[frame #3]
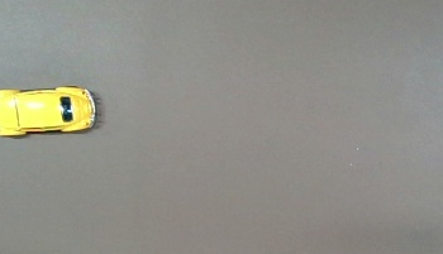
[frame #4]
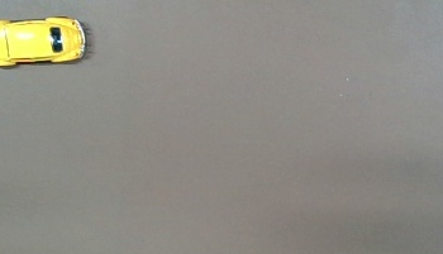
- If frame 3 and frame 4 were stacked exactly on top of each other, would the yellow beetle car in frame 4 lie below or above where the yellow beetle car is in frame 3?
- above
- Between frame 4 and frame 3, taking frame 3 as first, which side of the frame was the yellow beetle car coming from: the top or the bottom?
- the bottom
